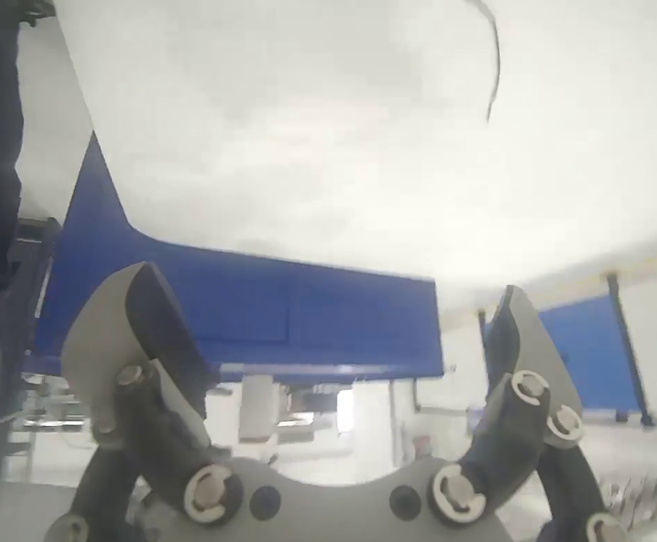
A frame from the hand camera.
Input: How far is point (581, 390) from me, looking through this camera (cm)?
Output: About 261.3 cm
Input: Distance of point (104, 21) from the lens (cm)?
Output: About 16.5 cm
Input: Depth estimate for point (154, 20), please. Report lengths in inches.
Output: About 6.5 in
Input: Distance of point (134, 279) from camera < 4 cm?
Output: No
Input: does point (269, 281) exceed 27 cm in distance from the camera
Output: Yes
